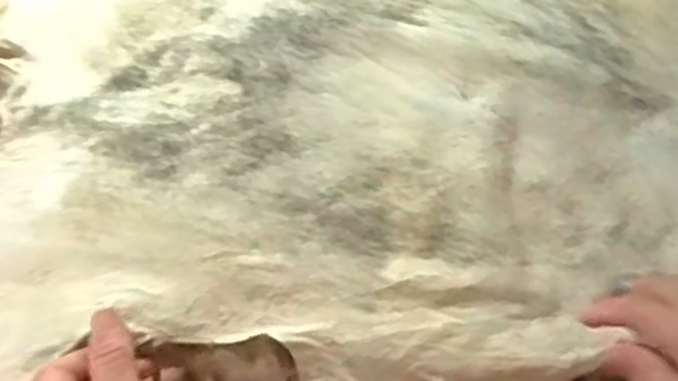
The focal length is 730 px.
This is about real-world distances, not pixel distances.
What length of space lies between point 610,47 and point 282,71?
270 millimetres

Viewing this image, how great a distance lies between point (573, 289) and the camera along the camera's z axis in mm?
490

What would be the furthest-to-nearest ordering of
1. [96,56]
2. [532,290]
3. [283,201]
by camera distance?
[96,56], [283,201], [532,290]

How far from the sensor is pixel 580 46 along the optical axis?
1.890ft

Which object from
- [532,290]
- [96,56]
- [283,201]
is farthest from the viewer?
[96,56]

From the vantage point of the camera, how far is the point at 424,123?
21.96 inches

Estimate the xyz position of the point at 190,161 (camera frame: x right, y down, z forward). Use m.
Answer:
(-0.101, -0.024, 0.563)

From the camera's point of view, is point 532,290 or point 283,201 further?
point 283,201

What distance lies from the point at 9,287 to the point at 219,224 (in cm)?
12.9

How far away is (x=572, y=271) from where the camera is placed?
0.503m

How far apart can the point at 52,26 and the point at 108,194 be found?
0.160m

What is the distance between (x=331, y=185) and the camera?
0.548 meters

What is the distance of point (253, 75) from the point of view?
1.952 feet

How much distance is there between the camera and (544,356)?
0.479 metres

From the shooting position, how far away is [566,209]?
52.4 centimetres

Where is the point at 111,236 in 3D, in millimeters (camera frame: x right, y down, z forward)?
(-144, 27, 541)

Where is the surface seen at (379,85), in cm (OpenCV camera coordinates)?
(3.4, -8.4, 57.7)

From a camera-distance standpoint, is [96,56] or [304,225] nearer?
[304,225]

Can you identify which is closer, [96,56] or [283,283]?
[283,283]

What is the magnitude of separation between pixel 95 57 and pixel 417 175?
26.5 centimetres

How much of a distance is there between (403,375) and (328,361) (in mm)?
49

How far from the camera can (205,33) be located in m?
0.607

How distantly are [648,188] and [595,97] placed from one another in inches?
3.37
